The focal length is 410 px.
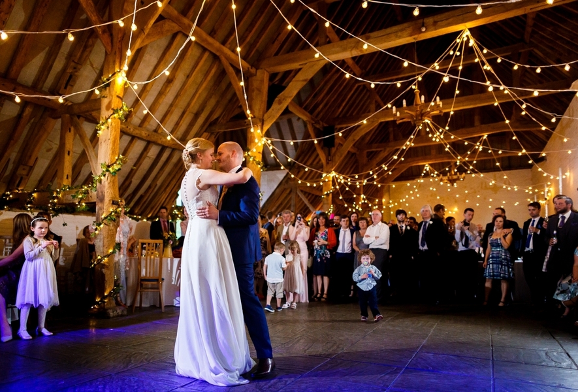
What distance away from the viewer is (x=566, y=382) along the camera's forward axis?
2326 mm

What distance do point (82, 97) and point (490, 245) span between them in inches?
278

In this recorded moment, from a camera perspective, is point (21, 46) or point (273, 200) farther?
point (273, 200)

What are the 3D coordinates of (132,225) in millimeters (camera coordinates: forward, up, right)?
(6398, -462, -2435)

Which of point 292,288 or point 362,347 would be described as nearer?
point 362,347

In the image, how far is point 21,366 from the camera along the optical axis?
8.54ft

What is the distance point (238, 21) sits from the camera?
7609mm

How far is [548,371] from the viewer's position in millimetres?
2557

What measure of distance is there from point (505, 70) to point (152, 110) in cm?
1048

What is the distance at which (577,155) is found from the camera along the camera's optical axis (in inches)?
340

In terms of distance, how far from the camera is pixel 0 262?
3.55m

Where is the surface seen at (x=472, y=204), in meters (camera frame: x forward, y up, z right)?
(16.53, -0.33, 7.37)

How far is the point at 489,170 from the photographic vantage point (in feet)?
55.1

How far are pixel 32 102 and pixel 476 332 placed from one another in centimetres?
716

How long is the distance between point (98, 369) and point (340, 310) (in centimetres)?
344

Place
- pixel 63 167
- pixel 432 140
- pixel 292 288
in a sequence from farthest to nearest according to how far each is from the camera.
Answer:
pixel 432 140
pixel 63 167
pixel 292 288

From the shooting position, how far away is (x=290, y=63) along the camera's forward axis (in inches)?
307

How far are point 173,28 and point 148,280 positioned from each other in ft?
12.7

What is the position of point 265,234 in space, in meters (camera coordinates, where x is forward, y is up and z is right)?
(6.42, -0.61, -0.37)

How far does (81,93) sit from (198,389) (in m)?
6.51

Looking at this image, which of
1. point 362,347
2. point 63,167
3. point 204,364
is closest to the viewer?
point 204,364

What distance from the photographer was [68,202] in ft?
22.5

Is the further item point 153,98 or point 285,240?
point 153,98
